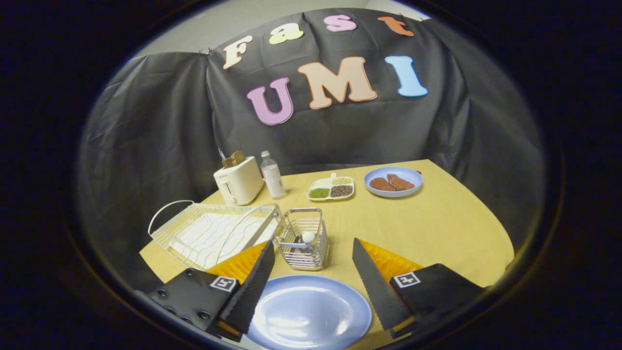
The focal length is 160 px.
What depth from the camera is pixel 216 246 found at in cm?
36.1

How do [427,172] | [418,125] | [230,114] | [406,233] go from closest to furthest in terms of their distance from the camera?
1. [406,233]
2. [427,172]
3. [418,125]
4. [230,114]

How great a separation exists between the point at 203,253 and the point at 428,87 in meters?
1.256

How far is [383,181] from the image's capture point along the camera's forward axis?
19.72 inches

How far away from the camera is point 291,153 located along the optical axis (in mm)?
915

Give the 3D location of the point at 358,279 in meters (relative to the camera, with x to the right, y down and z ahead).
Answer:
(0.081, 0.202, 0.224)

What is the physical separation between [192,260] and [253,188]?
426 millimetres

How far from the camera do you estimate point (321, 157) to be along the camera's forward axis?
34.64 inches

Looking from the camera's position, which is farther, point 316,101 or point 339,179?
point 316,101

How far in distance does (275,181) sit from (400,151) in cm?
63.9

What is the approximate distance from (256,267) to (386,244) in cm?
28.7

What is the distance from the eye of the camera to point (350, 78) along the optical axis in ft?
2.110

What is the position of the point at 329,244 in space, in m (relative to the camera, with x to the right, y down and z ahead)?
(0.035, 0.161, 0.326)

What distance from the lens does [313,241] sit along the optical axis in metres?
0.245

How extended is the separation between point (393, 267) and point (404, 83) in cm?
91.6

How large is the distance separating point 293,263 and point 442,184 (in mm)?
532

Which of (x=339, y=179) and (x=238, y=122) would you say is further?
(x=238, y=122)

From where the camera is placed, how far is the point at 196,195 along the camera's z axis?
805 mm

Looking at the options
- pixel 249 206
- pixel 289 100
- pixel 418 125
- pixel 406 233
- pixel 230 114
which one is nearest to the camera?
pixel 406 233

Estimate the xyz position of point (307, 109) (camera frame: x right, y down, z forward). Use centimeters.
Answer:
(-3.2, -44.3, 77.7)

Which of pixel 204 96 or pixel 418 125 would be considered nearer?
pixel 418 125

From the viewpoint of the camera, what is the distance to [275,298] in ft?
0.654

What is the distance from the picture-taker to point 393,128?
2.275ft
